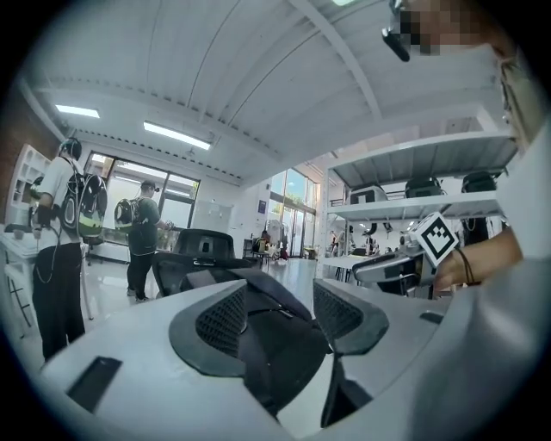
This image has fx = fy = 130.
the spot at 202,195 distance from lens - 11.6 ft
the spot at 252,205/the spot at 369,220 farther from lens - the spot at 252,205
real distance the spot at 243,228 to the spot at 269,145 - 8.1 ft
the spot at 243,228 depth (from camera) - 12.8 ft
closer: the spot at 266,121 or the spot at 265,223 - the spot at 266,121
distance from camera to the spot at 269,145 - 8.2 ft
